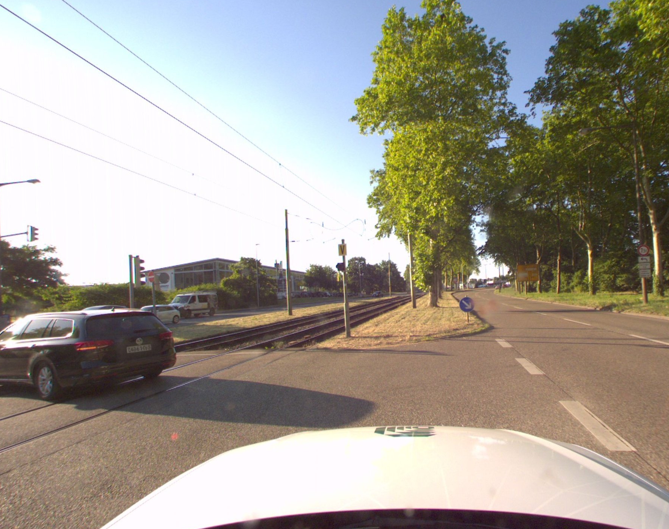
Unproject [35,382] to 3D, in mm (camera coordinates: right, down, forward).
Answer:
(-5066, 2049, 7276)

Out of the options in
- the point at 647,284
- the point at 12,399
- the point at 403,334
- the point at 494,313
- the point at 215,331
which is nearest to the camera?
the point at 12,399

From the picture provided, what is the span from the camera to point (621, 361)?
599 centimetres

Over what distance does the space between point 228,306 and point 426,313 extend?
139 feet

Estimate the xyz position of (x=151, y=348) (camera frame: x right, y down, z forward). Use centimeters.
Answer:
(-315, 150, 709)

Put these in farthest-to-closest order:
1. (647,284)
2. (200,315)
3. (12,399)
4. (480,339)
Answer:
1. (200,315)
2. (647,284)
3. (480,339)
4. (12,399)

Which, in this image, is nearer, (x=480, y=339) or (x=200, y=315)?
(x=480, y=339)

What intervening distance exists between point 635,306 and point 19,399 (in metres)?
22.1

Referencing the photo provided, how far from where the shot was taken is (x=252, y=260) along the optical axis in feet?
209

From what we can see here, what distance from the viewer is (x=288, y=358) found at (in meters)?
8.92

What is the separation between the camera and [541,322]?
45.3ft

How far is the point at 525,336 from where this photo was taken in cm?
993

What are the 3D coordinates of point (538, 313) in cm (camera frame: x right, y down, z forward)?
(1145, 266, 1867)

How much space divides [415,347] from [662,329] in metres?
8.14

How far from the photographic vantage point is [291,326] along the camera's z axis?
20.0 metres

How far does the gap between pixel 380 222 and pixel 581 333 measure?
37.6m

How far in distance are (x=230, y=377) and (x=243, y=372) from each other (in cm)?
34

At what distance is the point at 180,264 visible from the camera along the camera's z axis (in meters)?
82.7

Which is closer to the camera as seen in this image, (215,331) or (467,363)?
(467,363)

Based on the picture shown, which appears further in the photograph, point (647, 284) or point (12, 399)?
point (647, 284)

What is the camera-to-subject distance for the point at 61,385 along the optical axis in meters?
6.57

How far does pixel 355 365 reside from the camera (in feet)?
24.4

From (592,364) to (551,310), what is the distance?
1640cm
